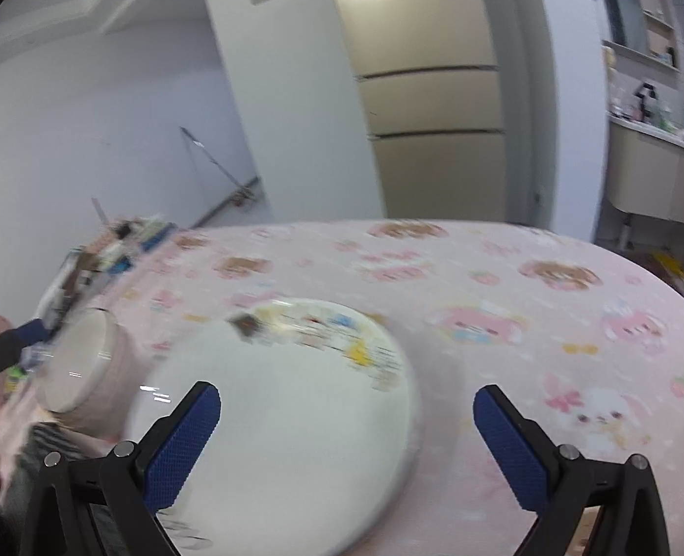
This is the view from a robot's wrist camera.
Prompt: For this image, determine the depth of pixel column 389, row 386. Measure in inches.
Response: approximately 6.8 inches

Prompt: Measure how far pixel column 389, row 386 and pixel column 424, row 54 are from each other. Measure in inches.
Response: approximately 43.5 inches

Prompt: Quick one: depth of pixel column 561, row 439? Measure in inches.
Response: approximately 5.5 inches

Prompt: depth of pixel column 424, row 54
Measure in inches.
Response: approximately 32.2 inches

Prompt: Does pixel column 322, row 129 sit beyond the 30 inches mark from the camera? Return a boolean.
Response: true

